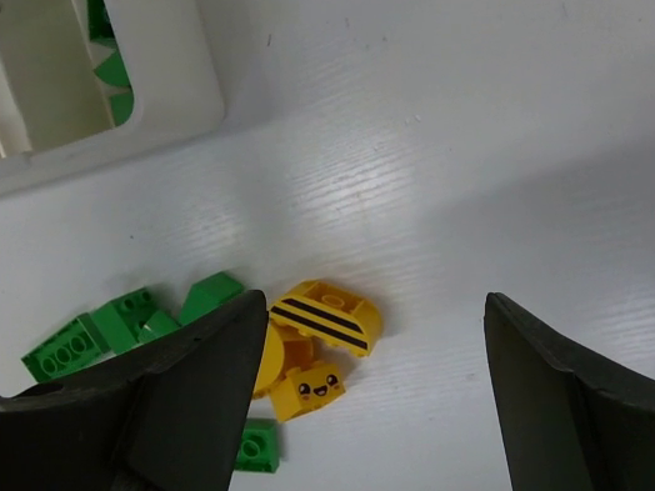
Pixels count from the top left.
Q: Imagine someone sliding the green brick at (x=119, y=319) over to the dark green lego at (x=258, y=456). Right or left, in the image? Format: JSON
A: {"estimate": "right"}
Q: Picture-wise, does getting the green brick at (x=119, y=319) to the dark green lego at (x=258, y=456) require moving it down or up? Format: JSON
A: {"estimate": "down"}
